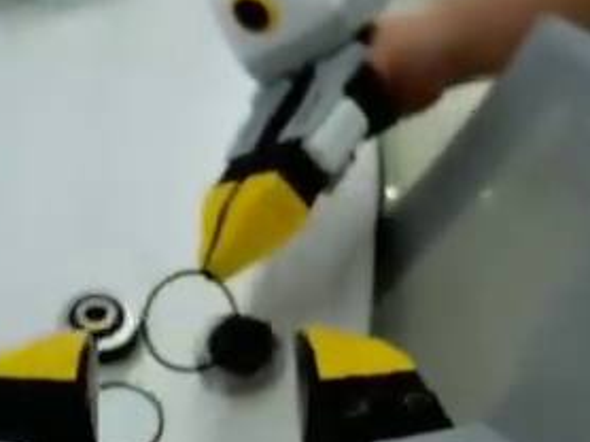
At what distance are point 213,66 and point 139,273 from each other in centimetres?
33.8

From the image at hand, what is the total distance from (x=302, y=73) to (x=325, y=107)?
5.1 centimetres

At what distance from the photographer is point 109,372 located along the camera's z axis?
0.216 metres

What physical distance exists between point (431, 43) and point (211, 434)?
0.837ft

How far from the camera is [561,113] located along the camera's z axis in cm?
22.8

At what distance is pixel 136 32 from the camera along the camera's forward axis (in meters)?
0.586

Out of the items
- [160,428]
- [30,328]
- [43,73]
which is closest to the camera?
[160,428]

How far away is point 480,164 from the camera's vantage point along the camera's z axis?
0.283 metres

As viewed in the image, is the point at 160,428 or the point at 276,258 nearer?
the point at 160,428

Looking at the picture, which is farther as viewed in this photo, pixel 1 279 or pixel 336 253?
pixel 336 253

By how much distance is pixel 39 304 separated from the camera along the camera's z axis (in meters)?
0.234

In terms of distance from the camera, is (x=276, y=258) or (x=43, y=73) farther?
(x=43, y=73)

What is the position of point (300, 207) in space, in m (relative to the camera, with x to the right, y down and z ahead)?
(0.002, -0.006, 0.197)

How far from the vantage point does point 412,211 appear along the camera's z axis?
1.094ft

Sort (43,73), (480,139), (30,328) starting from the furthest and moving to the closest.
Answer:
1. (43,73)
2. (480,139)
3. (30,328)

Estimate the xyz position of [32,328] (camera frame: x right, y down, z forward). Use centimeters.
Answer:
(-14.3, 6.8, 22.1)

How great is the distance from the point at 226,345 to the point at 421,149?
1.005 ft

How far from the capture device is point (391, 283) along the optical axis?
0.332 m

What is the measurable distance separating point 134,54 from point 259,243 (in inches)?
17.50

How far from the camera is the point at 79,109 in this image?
1.323ft

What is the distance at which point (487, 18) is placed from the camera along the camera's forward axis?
0.259 m

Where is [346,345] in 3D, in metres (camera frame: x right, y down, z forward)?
(0.013, 0.030, 0.106)

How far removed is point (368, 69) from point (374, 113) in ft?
0.119
